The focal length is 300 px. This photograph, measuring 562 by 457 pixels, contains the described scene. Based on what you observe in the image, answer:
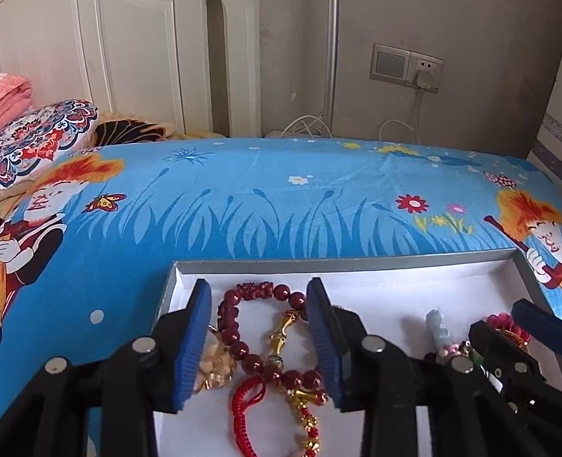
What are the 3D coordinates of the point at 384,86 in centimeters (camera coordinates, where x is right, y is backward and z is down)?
(25.5, -64.5, -33.6)

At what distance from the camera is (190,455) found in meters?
0.13

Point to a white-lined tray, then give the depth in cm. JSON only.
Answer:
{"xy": [433, 278], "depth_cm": 22.3}

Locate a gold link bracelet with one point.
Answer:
[283, 335]

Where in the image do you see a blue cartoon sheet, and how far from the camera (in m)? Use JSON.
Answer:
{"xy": [261, 194], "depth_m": 0.313}

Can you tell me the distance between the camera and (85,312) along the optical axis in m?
0.20

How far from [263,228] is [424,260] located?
0.469ft

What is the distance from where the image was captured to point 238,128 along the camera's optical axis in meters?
0.73

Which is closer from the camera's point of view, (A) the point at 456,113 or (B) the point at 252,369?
(B) the point at 252,369

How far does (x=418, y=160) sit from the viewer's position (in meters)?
0.38

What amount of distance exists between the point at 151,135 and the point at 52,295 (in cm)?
52.4

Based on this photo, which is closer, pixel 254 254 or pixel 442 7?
pixel 254 254

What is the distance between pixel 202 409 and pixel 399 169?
0.34 m

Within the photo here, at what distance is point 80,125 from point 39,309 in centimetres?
48.5

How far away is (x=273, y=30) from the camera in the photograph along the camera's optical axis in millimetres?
602

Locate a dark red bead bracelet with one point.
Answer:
(231, 323)

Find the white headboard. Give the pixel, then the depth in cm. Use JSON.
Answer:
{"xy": [113, 37], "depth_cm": 60.1}

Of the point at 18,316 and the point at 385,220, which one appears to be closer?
the point at 18,316

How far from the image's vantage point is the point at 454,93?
613 millimetres

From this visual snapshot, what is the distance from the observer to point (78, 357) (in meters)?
0.17

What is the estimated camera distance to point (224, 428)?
0.15m

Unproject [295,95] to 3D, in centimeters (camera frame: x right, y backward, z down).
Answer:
(4.0, -70.5, -32.8)
